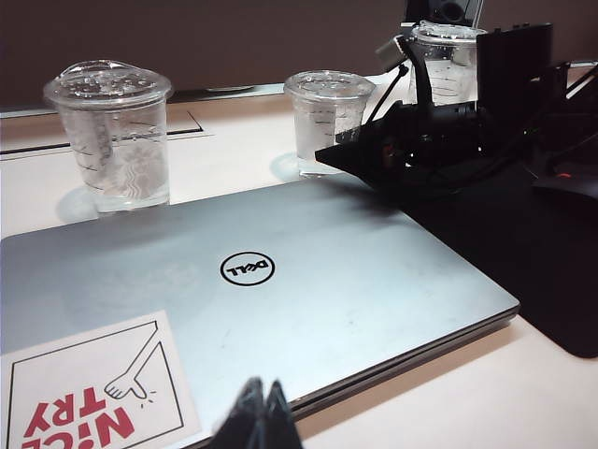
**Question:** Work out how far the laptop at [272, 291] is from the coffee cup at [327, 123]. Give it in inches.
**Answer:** 8.2

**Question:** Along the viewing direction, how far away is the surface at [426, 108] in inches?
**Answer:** 14.7

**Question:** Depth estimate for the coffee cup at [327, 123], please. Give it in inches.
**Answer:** 17.0

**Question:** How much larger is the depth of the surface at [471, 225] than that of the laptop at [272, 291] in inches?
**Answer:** 4.5

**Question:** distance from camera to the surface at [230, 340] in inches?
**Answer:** 10.2

